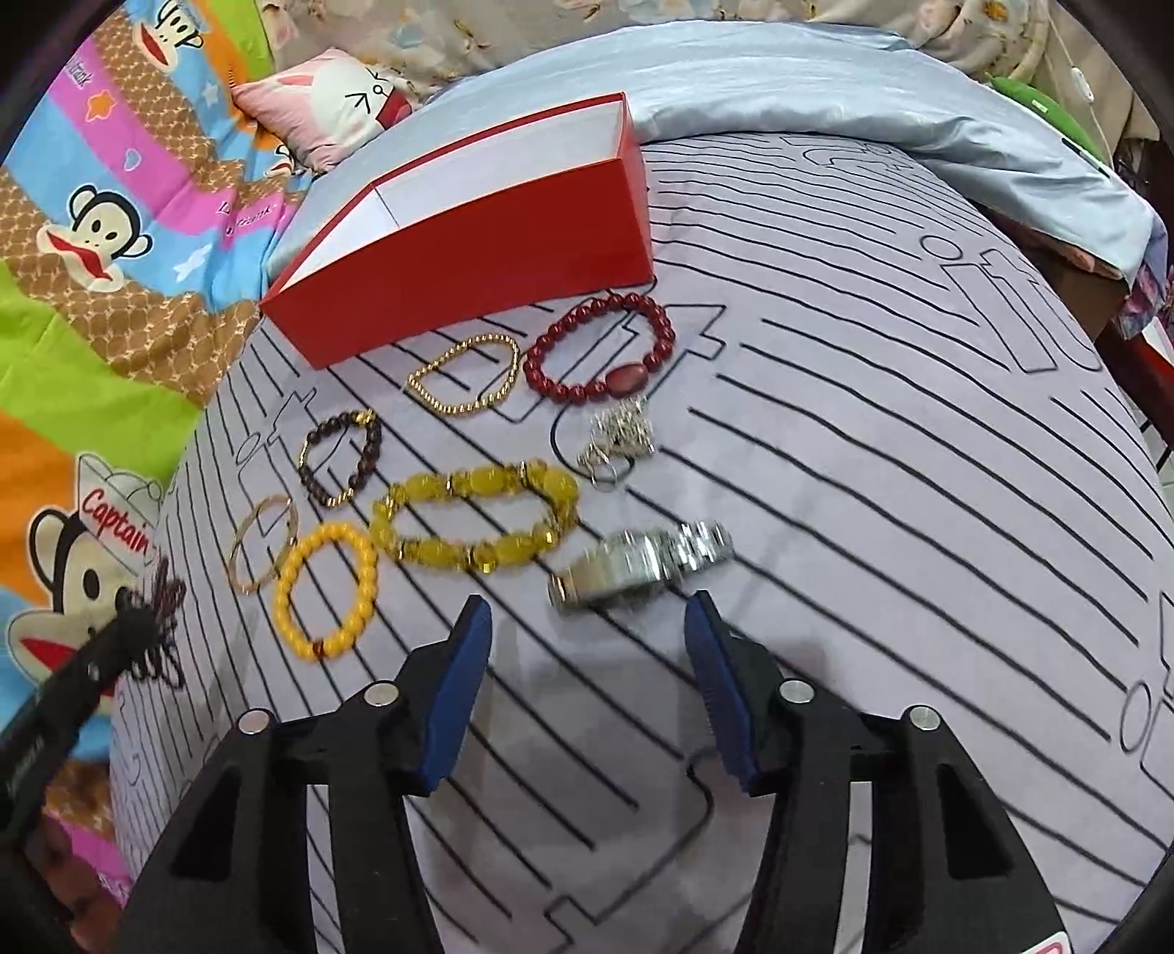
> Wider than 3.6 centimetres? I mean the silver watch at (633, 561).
No.
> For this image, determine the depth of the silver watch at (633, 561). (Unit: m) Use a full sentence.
From the lens, the silver watch at (633, 561) is about 0.123 metres away.
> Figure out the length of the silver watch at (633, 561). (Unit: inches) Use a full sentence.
From one end to the other, the silver watch at (633, 561) is roughly 2.1 inches.
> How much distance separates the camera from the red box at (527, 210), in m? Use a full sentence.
In camera coordinates, the red box at (527, 210) has a depth of 0.169 metres.
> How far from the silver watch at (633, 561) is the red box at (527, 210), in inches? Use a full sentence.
distance from the red box at (527, 210) to the silver watch at (633, 561) is roughly 6.1 inches
